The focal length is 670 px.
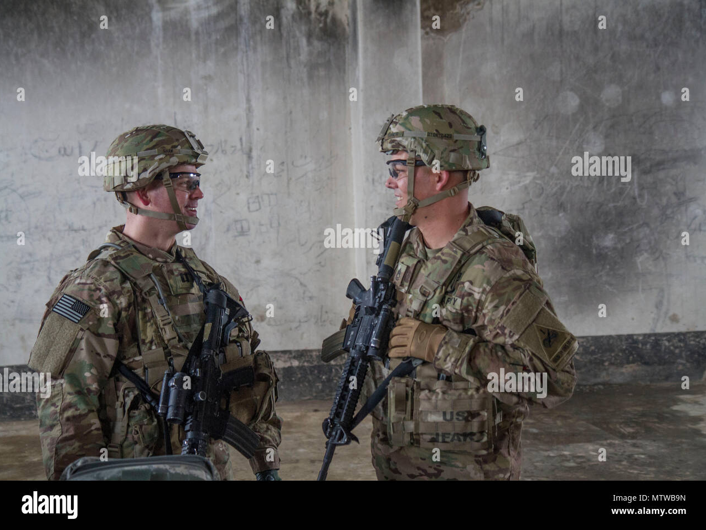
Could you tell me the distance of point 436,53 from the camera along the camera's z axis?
651 centimetres

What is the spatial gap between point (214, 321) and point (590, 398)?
4719mm

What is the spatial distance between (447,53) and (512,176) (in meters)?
1.36

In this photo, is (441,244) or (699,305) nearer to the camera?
(441,244)

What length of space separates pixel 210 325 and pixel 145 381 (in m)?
0.31

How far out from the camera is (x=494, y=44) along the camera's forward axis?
648cm

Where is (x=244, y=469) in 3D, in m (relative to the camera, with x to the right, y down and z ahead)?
(-0.77, 1.45, 4.75)

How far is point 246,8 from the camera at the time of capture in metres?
6.30

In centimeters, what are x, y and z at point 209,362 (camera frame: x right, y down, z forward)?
(-54, 36, 248)

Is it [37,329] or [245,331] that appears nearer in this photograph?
[245,331]

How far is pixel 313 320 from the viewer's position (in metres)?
6.55

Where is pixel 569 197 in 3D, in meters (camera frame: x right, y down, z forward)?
(2.15, -0.67, 6.62)

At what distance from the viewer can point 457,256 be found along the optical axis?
2474mm

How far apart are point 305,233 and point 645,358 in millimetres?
3637

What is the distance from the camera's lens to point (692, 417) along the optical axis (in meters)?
5.62

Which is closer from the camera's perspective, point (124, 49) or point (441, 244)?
point (441, 244)

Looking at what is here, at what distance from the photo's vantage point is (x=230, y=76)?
6322mm

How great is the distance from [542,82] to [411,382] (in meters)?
4.93

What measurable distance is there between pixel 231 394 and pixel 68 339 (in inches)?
27.6

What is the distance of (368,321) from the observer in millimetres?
2578

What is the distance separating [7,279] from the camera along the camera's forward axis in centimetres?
609
